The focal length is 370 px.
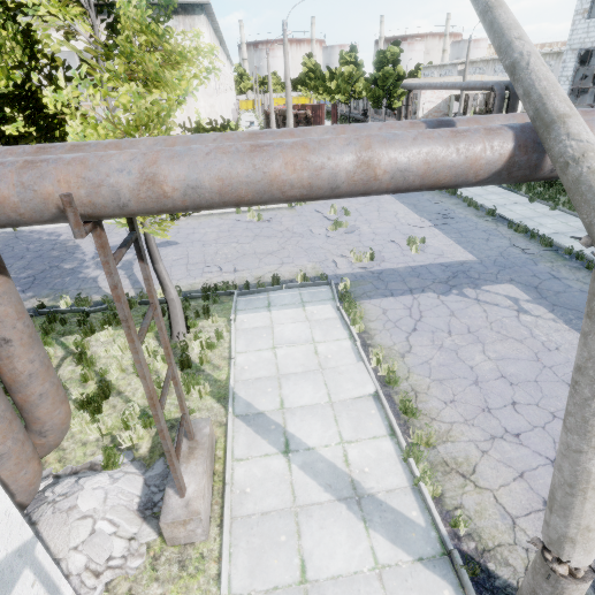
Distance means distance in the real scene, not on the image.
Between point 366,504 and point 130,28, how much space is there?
8834 millimetres

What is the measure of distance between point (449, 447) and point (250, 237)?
1175 centimetres

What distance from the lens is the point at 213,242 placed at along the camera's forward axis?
51.7ft

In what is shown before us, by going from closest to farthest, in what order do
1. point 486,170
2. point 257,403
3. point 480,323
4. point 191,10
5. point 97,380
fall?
point 486,170
point 257,403
point 97,380
point 480,323
point 191,10

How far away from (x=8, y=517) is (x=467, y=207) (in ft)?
63.4

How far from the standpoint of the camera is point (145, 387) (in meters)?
4.44

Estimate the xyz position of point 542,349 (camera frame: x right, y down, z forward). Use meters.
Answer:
(5.83, 1.20, 8.72)

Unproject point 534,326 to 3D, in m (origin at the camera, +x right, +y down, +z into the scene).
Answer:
(6.16, 0.72, 9.50)

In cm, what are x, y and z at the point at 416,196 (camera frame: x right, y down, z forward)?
(662, -569, 2012)

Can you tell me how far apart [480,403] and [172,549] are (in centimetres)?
600

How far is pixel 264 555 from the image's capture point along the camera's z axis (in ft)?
17.7

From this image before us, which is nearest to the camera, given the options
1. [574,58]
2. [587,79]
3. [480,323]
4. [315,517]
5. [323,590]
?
[323,590]

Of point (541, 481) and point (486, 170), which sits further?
point (541, 481)

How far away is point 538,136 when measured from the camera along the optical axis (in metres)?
3.37

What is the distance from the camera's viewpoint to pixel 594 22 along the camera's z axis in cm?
2031

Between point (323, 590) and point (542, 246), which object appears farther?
point (542, 246)

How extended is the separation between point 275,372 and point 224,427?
1.75m

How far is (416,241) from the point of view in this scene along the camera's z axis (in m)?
14.2

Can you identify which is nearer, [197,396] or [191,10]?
[197,396]

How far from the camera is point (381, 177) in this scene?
331 centimetres

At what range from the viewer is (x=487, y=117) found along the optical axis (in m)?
4.25

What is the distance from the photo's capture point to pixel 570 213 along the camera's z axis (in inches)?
643

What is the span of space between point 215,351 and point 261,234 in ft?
26.6
